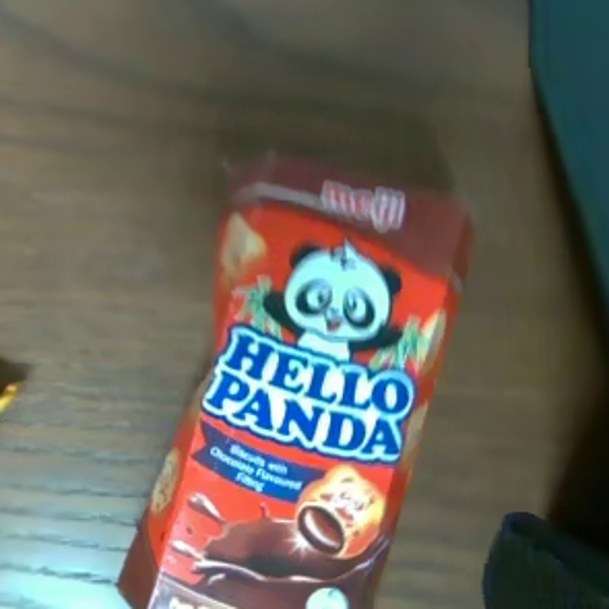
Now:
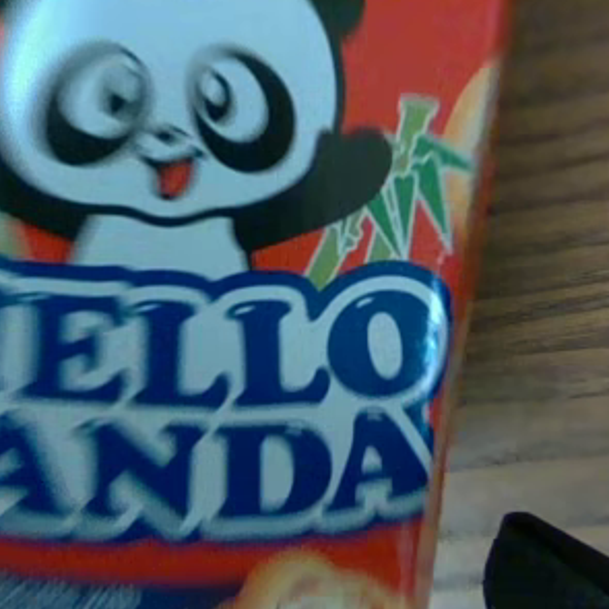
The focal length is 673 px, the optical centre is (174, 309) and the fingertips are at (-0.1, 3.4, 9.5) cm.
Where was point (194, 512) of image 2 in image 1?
[314, 440]
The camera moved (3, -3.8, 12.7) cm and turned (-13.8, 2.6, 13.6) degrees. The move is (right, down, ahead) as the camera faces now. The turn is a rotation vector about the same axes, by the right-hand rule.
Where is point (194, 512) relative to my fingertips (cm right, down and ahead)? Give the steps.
Same point in image 1: (314, 440)
Lens distortion: small
Without the rotation = (314, 440) rotated by (13.8, -2.6, -13.6) degrees = (288, 245)
Shift in y = 245 − 512 = -267 px
Pixels from centre = 245 − 309 = -64 px
Depth = (focal length × move down − pixels from centre × move ahead) ÷ shift = (673 × (-3.8) − (-64) × 12.7) ÷ (-267) = (-2557.4 − (-812.8)) ÷ (-267) = -1744.6 ÷ (-267) = 6.5 cm
Right of the camera = (x − centre x) × depth ÷ focal length = (194 − 174) × 6.5 ÷ 673 = 0.2 cm
Down from the camera = (y − centre y) × depth ÷ focal length = (512 − 309) × 6.5 ÷ 673 = 2.0 cm
From the fingertips = (right, down, depth) − fingertips = (0.2, 2.0, 6.5) − (-0.1, 3.4, 9.5) = (0.3, -1.4, -3.0) cm
Would the fingertips close on that exact spot? no
